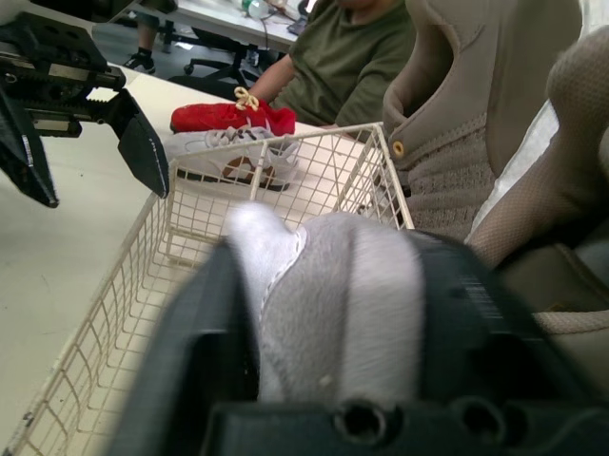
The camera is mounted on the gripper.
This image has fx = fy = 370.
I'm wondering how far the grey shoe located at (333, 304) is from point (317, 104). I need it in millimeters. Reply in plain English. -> Around 1031mm.
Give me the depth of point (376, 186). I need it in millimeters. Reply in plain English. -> Somewhere near 260mm.
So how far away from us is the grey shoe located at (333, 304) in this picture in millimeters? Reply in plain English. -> Maybe 62mm.
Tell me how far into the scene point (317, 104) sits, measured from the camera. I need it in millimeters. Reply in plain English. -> The camera is 1029mm from point (317, 104).
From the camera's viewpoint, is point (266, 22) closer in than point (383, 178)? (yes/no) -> No.
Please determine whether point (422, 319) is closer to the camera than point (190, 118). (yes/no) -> Yes.
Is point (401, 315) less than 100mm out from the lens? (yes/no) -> Yes.
